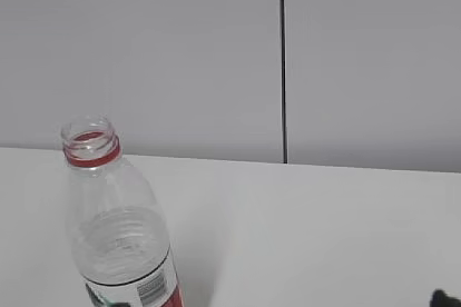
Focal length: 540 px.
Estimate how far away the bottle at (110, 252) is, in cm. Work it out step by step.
Actual size ≈ 6.1 cm
Edge pixels: (76, 263), (169, 235)
Size in the image = √((169 - 76)² + (263 - 235)²) = 97 px
Depth = focal length × actual size / size in the image = 540 × 6.1 / 97 = 34.0 cm
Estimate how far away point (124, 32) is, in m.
0.59
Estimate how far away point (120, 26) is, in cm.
58.9
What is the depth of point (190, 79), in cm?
62.4
